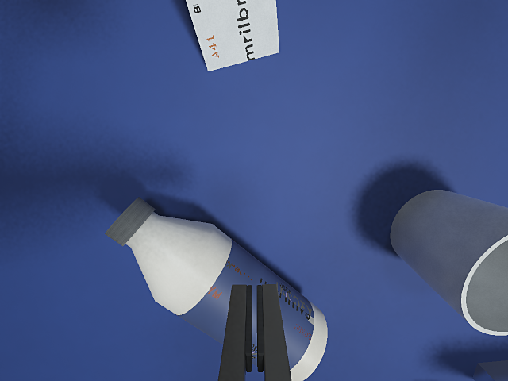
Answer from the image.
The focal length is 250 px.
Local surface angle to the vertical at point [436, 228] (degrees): 3
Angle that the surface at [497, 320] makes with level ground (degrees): 89
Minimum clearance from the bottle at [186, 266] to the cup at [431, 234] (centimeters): 7.8
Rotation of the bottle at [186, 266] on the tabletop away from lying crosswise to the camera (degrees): 43
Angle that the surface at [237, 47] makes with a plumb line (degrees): 53
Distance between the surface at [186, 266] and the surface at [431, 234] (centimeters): 16.5
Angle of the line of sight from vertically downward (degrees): 18
